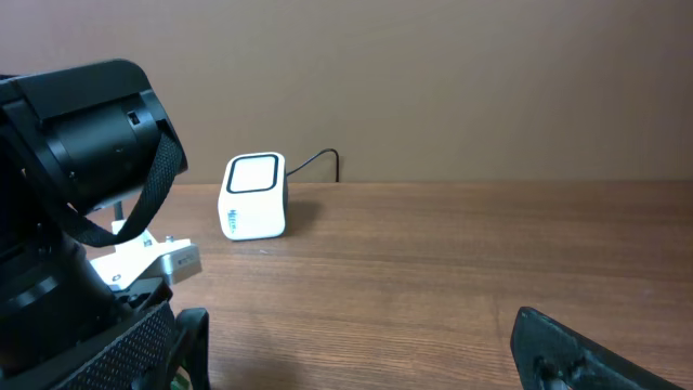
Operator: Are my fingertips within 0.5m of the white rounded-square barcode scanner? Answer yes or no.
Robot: yes
